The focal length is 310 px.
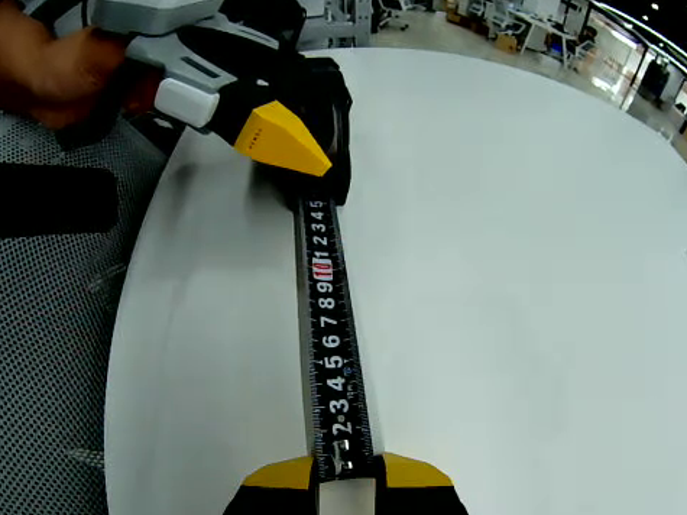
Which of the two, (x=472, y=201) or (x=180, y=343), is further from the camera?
(x=472, y=201)

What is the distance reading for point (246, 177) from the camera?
219 millimetres

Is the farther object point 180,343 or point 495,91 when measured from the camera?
point 495,91

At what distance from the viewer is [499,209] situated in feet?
0.65

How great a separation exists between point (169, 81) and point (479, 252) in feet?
0.66

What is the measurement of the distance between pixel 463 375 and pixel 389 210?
110 millimetres

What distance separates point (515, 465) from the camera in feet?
0.35

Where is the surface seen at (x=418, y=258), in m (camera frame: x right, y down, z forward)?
(0.043, 0.000, 0.174)

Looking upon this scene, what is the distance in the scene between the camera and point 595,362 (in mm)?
134

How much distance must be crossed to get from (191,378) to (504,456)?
6.48 inches

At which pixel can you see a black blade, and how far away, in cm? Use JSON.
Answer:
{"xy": [331, 326], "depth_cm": 13.5}

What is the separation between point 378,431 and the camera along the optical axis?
0.400 ft

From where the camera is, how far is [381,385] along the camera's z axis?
13.4cm

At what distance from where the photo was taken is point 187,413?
0.412ft

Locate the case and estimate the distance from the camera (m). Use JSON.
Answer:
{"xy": [320, 103], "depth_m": 0.168}

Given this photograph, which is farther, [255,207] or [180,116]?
[255,207]

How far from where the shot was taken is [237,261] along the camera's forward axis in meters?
0.18

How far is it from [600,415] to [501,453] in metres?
0.08

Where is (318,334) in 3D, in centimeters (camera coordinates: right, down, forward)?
(-1.1, 3.4, 13.1)
